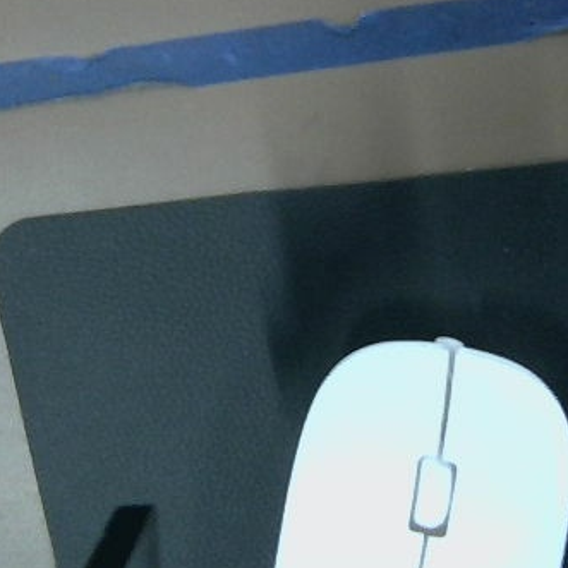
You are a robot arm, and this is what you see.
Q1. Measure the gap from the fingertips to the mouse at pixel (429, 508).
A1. The mouse at pixel (429, 508) is 0.9 cm away.

